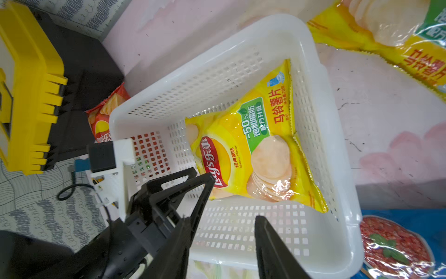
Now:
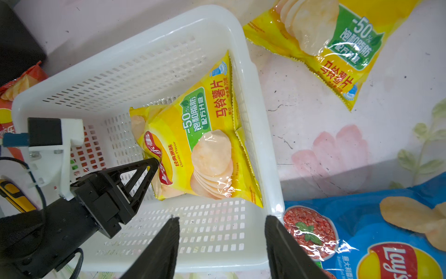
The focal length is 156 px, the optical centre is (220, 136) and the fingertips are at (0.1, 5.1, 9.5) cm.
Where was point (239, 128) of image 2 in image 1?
[295, 133]
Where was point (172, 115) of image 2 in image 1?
[232, 122]
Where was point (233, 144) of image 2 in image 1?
[291, 149]
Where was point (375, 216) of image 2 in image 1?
out of view
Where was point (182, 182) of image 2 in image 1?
[238, 183]
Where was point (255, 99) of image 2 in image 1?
[325, 102]
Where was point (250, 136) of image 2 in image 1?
[311, 141]
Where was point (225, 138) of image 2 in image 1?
[283, 143]
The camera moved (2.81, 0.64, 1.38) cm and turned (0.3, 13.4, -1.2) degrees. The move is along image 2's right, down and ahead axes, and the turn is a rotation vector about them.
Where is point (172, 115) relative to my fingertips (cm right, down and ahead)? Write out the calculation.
Same point in image 1: (232, 122)
Lens distortion: small
With the camera's turn undone = (232, 122) rotated by (-0.3, -13.4, 1.2) degrees = (196, 123)
Disparity in x = 196 - 172 = 24 px
Pixels from centre = 196 - 220 = -24 px
Depth = (focal length × move right - pixels from centre × move ahead) / disparity = (156 × 2.81 - (-24) × 1.38) / 24 = (438.36 - (-33.12)) / 24 = 471.48 / 24 = 19.6 cm
Right of the camera ≈ -6.0 cm
Down from the camera ≈ -2.4 cm
Offset = (right, down, depth) - fingertips = (-6.0, -2.4, 19.6) - (0.1, 5.1, 9.5) = (-6.1, -7.5, 10.1) cm
Is that point where the fingertips would close? no
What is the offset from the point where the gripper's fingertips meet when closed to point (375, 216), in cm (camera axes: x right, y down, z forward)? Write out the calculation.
Same point in image 1: out of view, so can't triangulate
Depth by eye ≈ 18.3 cm
Right of the camera ≈ 18.2 cm
Down from the camera ≈ 8.8 cm
Offset = (right, down, depth) - fingertips = (18.2, 8.8, 18.3) - (0.1, 5.1, 9.5) = (18.1, 3.7, 8.8) cm
Is that point where the fingertips would close? no
